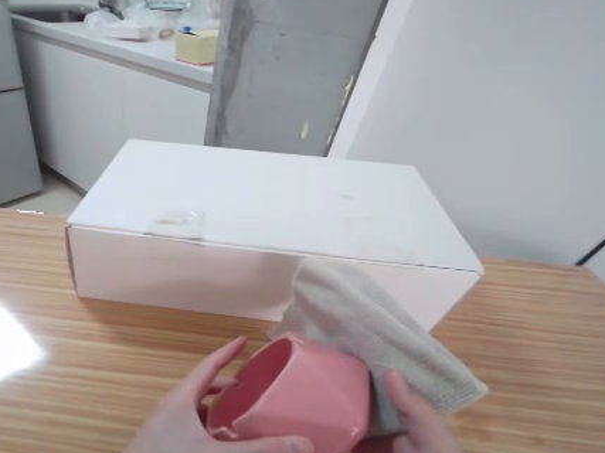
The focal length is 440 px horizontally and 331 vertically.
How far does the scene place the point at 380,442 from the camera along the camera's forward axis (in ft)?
0.94

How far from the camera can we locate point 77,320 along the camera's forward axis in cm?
38.5

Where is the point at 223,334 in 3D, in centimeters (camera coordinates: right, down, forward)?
(-7.5, 13.3, 41.2)

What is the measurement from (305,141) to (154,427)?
1.933ft

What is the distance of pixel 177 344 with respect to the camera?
0.39 metres

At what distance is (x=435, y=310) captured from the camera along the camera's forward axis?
0.43 metres

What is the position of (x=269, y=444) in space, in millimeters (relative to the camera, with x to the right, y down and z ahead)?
(-19, 148, 237)

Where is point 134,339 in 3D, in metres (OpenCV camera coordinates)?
(-0.152, 0.137, 0.383)

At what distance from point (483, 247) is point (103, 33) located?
112.7cm

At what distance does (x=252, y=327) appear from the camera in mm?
424

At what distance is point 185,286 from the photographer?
1.306 feet

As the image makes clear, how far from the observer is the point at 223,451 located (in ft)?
0.76

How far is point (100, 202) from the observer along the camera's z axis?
0.37 m

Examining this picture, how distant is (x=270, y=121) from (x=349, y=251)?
455mm

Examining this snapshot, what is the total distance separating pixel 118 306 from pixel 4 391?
0.434ft

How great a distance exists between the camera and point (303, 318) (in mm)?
373
